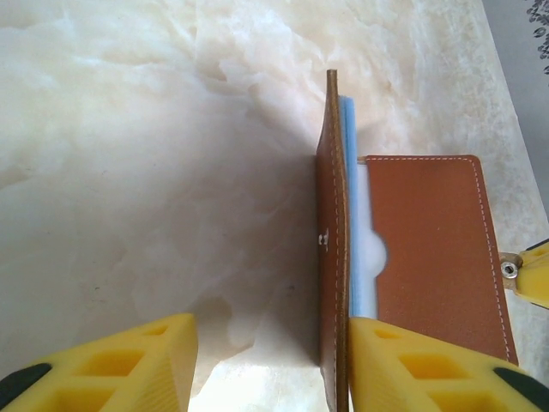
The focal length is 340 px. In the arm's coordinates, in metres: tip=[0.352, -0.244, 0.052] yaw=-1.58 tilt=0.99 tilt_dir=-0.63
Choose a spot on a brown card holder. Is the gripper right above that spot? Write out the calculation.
Brown card holder: pixel (439, 282)
Spot straight below the gripper: (204, 326)
Gap right in the image ≈ 0.097 m
Gap up in the image ≈ 0.018 m
Image right, in the arm's axes = (cos(yaw), sin(yaw)) = (cos(-1.58), sin(-1.58)) = (-0.009, -1.000)
Image up, in the arm's axes = (-sin(yaw), cos(yaw)) = (1.000, -0.009)
Move = gap right * image right + gap up * image up = 0.097 * (-0.009, -1.000) + 0.018 * (1.000, -0.009) = (0.017, -0.097) m
New position = tip + move = (0.352, -0.244) + (0.017, -0.097) = (0.369, -0.341) m
Length of the move = sqrt(0.017^2 + (-0.097)^2) = 0.098 m
Lined up (within 0.02 m)? 0.098 >= 0.02, so no
